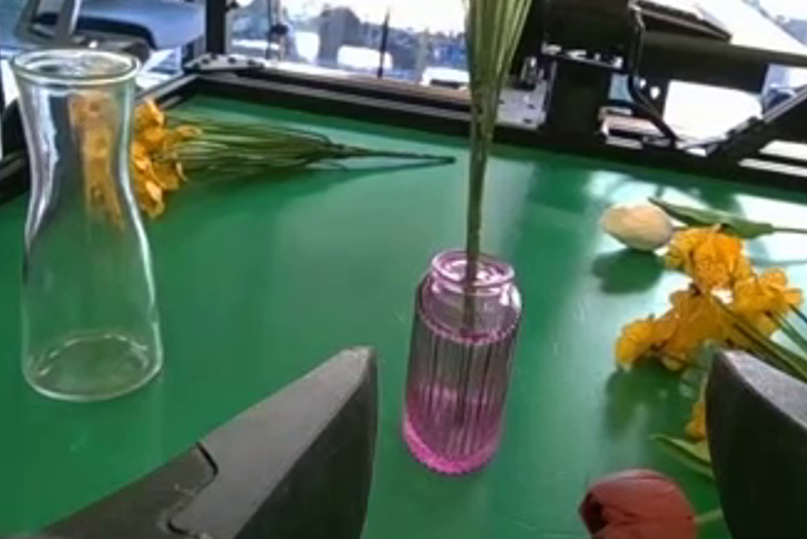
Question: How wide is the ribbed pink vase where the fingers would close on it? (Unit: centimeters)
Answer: approx. 3.9 cm

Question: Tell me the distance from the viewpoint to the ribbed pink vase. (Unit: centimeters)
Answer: approx. 30.3 cm

